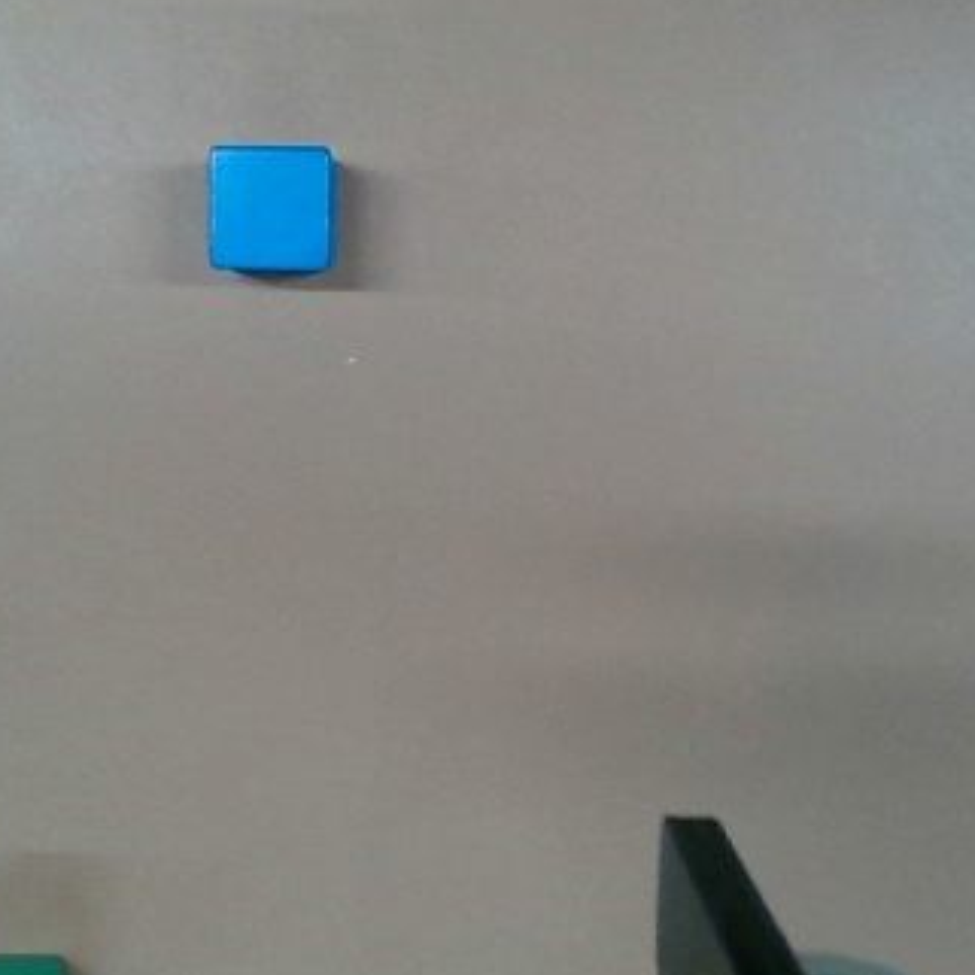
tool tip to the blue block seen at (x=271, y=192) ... 34.9 cm
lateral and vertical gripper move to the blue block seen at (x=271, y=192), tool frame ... left by 4.0 cm, up by 11.4 cm
